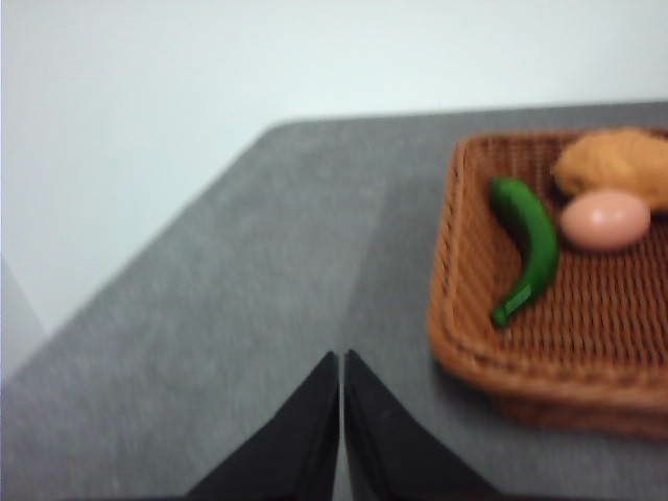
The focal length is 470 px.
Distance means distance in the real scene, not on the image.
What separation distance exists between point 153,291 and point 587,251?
12.68 inches

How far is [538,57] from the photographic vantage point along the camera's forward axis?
64.3 centimetres

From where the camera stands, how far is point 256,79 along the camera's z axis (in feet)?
2.336

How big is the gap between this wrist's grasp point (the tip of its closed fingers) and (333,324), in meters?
0.196

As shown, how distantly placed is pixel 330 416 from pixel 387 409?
1.4 centimetres

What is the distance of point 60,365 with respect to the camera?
1.024 feet

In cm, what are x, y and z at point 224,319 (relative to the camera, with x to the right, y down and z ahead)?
(-8.3, 4.9, 33.5)

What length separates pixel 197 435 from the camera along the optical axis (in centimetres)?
25.3

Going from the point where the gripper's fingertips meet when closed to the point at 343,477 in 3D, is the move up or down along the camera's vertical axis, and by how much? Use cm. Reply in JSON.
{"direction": "down", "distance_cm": 7.7}

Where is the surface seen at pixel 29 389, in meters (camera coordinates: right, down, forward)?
(-0.195, 0.087, 0.296)

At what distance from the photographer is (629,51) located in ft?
2.051

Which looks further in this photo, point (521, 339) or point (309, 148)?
point (309, 148)

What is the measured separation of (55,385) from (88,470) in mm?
78

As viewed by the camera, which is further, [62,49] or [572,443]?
[62,49]

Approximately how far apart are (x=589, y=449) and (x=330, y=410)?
0.598ft

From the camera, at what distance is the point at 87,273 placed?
3.008 feet

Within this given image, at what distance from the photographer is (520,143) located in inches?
16.48

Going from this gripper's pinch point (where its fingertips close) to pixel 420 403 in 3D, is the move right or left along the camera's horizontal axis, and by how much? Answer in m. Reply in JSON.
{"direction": "right", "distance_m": 0.041}

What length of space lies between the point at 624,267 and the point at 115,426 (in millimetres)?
335

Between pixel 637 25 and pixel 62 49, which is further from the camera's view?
pixel 62 49

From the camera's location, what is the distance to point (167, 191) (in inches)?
32.55

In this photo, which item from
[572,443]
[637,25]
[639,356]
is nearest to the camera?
[572,443]

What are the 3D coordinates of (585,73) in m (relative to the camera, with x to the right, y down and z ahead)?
(0.330, -0.241, 0.646)

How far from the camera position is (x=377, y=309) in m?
0.327

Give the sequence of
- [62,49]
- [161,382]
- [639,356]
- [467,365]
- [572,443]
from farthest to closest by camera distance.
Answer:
[62,49] > [161,382] > [639,356] > [572,443] > [467,365]

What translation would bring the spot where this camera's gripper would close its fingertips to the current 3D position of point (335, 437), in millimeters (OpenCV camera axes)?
(-2, 13, -16)

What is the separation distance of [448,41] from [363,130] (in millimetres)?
164
